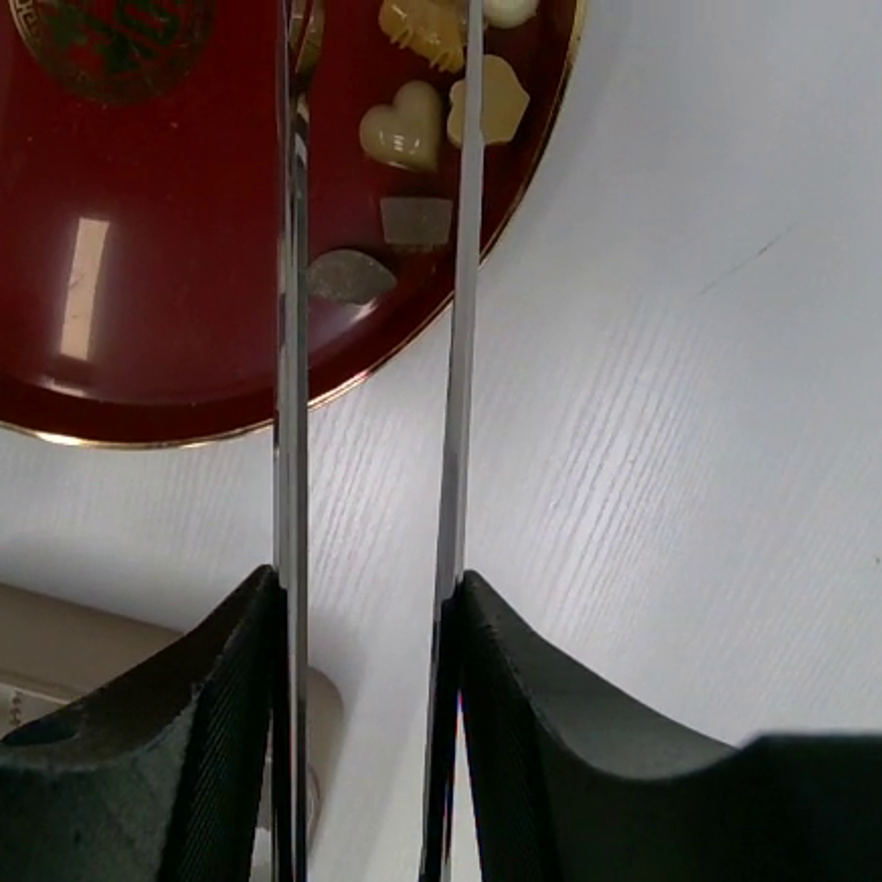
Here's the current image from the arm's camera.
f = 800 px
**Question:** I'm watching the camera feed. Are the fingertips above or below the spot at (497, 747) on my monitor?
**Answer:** above

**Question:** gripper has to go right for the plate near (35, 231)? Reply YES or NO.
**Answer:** NO

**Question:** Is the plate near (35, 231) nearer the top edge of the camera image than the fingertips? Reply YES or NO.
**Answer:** YES

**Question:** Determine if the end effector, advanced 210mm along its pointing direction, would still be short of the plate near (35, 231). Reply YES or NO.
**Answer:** NO

